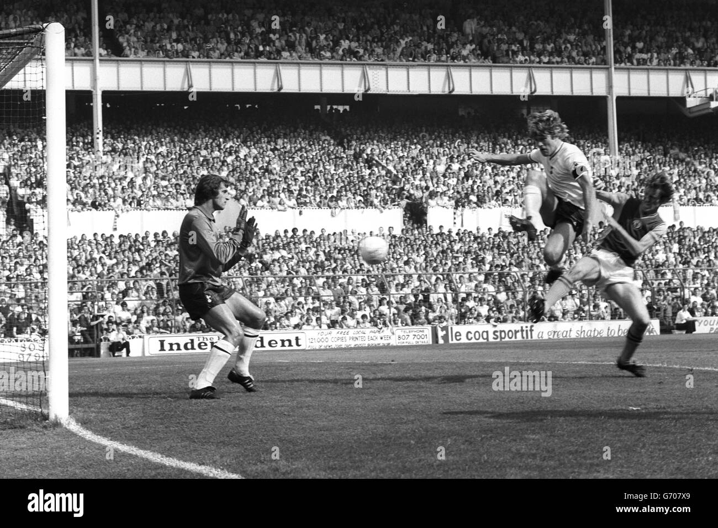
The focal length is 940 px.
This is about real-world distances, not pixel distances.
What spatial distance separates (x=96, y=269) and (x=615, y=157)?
2554 centimetres

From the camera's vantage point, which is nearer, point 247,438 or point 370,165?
point 247,438

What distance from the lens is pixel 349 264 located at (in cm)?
2919

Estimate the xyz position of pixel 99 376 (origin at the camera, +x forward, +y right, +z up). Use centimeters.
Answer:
(1330, -368, -160)

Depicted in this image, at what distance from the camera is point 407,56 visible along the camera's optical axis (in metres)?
45.9

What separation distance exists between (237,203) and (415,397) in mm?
25556

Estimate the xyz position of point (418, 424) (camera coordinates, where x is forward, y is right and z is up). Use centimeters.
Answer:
(756, 48, -130)

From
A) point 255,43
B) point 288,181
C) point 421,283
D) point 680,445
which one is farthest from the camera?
point 255,43

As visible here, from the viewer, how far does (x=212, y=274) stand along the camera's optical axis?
9867 millimetres

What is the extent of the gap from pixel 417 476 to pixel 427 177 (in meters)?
33.1

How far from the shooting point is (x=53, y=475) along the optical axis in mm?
6277

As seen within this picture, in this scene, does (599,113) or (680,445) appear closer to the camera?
(680,445)

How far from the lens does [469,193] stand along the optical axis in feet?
122

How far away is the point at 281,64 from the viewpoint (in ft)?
143

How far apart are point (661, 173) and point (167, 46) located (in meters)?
35.7

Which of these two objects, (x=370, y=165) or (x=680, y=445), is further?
(x=370, y=165)

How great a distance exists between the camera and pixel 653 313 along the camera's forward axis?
29.1 meters

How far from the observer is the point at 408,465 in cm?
607

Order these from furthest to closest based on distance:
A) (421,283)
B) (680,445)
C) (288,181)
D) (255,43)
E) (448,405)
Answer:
(255,43), (288,181), (421,283), (448,405), (680,445)

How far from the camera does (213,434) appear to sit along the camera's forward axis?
747cm

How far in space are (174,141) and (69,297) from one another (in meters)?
16.5

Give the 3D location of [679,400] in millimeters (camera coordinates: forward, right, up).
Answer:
(8500, 2907, -1240)

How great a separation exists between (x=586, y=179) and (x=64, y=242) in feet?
18.7
